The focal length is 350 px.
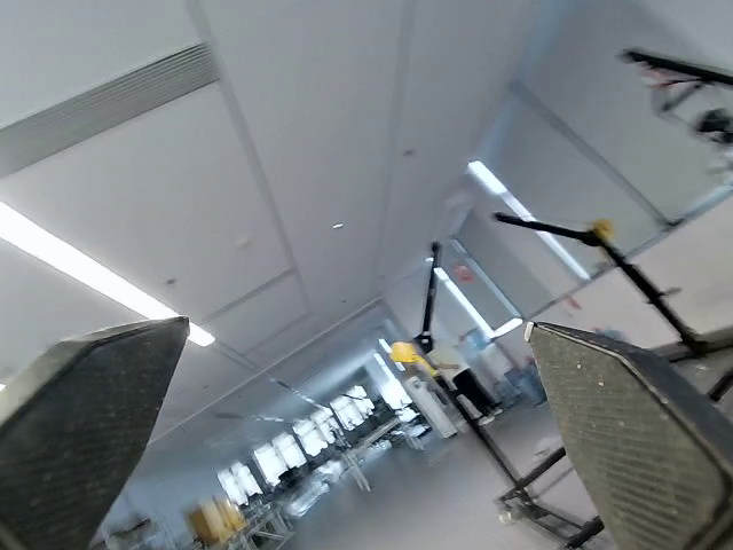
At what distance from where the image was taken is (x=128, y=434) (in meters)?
0.071

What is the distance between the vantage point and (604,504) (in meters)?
0.068

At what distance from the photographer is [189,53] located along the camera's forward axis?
1.441 m

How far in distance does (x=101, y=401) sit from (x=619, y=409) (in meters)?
0.095

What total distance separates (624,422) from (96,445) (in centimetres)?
9.4

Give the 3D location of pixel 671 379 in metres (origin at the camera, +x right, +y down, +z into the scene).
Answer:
(0.053, 0.014, 0.060)

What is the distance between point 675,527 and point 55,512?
9.4 centimetres

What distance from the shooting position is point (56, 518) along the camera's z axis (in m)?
0.052

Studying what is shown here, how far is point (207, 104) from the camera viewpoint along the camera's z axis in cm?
163.8

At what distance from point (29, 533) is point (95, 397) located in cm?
2.1

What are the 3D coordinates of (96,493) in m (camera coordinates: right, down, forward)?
(-0.047, 0.034, 0.061)

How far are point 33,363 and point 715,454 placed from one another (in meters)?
0.104

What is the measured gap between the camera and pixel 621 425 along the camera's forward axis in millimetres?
64

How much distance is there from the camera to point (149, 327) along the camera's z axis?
80 millimetres

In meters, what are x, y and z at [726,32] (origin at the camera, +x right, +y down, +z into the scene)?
(1.716, -1.274, 1.581)

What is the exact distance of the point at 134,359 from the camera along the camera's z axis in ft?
0.241

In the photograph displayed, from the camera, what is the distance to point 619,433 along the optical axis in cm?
6.4
